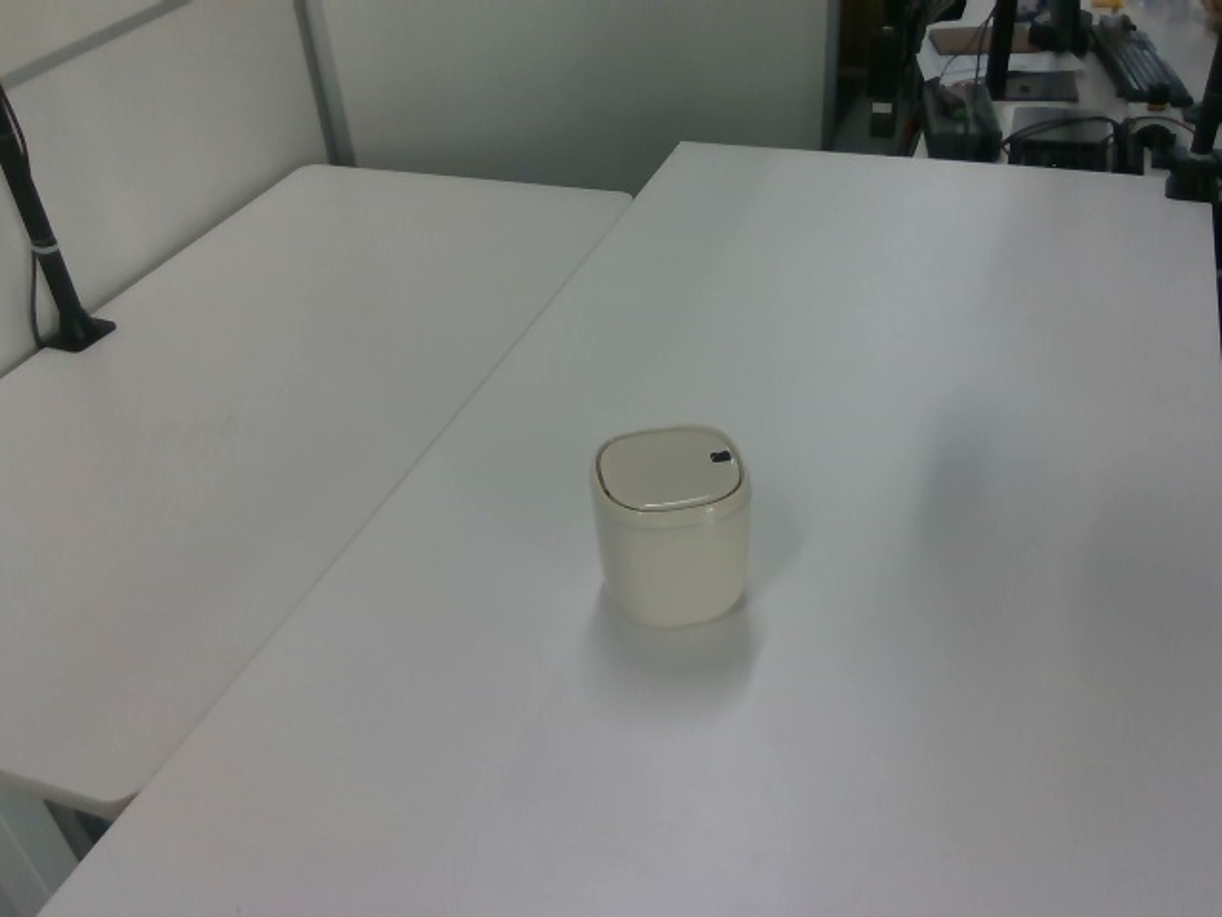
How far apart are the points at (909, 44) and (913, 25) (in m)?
0.016
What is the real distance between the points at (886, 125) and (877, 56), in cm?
7.0
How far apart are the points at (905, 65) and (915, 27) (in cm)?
3.3
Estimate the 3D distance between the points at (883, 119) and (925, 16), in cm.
9.6
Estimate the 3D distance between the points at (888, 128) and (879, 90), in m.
0.045
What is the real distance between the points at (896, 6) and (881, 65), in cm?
5.1
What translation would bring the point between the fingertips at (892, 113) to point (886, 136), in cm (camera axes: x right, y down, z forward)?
-1.4, 3.1, -3.6
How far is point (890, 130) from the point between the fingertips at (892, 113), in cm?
5.2
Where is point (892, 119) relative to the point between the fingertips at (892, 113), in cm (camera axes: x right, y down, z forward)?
-1.2, 1.9, -4.8
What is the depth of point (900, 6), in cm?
98.4
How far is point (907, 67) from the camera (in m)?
1.011
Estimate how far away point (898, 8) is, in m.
0.985
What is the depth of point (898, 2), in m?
0.982
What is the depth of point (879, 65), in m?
0.989
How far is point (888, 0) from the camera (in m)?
0.985
